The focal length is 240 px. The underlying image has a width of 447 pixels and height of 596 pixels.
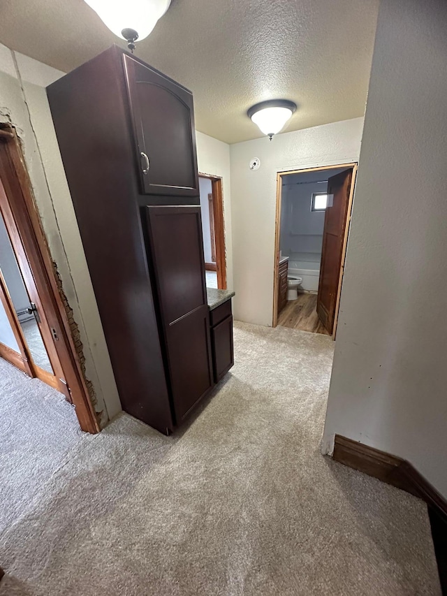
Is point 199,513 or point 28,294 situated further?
point 28,294

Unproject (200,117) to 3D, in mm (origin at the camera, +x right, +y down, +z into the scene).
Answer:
(-204, -1573, 2055)

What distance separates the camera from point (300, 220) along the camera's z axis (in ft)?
15.6

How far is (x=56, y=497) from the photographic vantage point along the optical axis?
4.49ft

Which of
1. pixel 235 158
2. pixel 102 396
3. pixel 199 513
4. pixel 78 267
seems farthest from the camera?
pixel 235 158

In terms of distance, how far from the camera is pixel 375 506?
50.1 inches

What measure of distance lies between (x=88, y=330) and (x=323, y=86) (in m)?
2.31

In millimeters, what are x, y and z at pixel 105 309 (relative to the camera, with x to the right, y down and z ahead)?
(-811, 77, 1623)

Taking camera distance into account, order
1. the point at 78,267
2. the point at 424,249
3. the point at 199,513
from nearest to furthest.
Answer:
the point at 424,249 → the point at 199,513 → the point at 78,267

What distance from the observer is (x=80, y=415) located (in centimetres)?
176

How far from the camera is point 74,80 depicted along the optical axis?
3.76ft

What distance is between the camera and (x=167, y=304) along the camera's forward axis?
1419mm

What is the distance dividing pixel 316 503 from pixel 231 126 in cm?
296

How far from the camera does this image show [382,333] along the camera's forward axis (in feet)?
3.90

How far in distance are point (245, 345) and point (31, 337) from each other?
244cm

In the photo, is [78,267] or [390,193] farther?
[78,267]

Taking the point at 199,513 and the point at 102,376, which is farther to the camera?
the point at 102,376

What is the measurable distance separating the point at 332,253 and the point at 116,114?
2.61 meters

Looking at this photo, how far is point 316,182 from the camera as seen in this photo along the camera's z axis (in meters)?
4.38

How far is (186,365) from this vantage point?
1.69 meters

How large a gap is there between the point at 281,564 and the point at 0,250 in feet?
11.4

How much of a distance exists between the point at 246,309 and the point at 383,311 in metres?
2.36

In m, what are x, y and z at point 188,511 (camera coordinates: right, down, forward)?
(-0.19, 1.16, 1.28)
